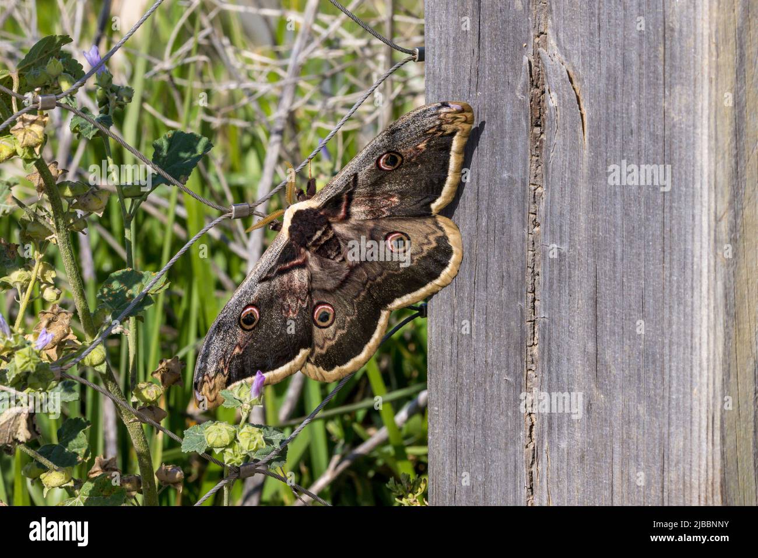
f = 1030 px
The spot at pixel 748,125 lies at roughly 12.2 inches from the camera.
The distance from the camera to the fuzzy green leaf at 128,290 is 14.2 inches.
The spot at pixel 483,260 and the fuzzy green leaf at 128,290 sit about 4.9 inches from each other.
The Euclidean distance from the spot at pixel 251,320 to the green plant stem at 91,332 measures 2.2 inches.
